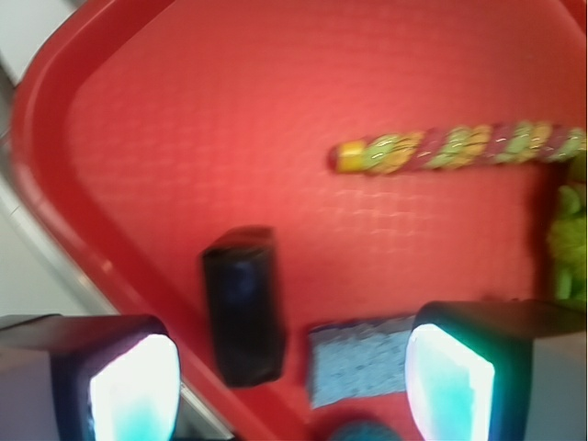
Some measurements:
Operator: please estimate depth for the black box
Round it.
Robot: 4 inches
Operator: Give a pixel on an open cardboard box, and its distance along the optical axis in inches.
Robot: not visible
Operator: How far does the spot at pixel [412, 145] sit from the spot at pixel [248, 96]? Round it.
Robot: 3 inches
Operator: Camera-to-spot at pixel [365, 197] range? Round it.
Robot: 5 inches
